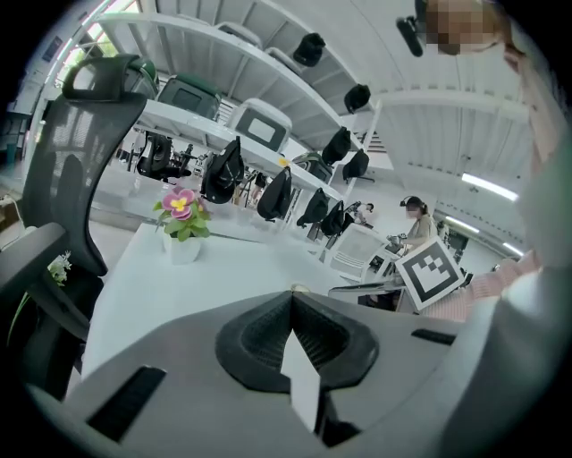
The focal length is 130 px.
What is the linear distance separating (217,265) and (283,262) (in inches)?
8.75

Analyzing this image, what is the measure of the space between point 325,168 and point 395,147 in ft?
8.163

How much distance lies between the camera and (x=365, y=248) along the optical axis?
1.104 m

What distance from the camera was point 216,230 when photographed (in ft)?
1.850

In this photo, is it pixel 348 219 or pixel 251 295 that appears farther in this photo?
pixel 348 219

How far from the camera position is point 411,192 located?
3140mm

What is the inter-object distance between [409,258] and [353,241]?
1048 millimetres

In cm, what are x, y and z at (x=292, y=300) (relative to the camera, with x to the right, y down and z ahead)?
(0.3, 5.8, 10.0)

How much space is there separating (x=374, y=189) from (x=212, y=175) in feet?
15.498

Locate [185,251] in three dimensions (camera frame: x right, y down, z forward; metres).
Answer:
(-0.205, 0.049, 0.229)

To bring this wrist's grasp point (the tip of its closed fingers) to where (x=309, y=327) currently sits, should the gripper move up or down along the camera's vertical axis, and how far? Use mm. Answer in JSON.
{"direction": "down", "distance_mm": 19}

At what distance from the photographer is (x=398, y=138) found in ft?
6.262

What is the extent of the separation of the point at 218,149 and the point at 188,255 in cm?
98.1

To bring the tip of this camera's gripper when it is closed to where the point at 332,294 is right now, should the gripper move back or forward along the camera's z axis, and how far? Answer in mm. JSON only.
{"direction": "forward", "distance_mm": 85}

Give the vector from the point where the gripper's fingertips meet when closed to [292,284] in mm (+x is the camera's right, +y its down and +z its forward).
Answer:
(4, 102, 237)

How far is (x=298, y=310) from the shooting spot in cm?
9.5

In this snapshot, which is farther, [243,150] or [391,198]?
[391,198]

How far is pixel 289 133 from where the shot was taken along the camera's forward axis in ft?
2.076

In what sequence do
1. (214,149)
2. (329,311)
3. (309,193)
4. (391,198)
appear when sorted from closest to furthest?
(329,311) < (214,149) < (309,193) < (391,198)

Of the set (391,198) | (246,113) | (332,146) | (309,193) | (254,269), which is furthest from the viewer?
(391,198)

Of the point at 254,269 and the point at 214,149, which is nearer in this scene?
the point at 254,269

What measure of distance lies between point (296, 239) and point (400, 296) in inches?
33.34

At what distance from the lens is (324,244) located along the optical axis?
3.475 ft

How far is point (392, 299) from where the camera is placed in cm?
12.9

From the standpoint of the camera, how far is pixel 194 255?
0.833 ft

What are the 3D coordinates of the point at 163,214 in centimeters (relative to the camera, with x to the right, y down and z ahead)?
(-22.2, -2.3, 18.8)

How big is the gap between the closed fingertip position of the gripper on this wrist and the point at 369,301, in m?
0.116
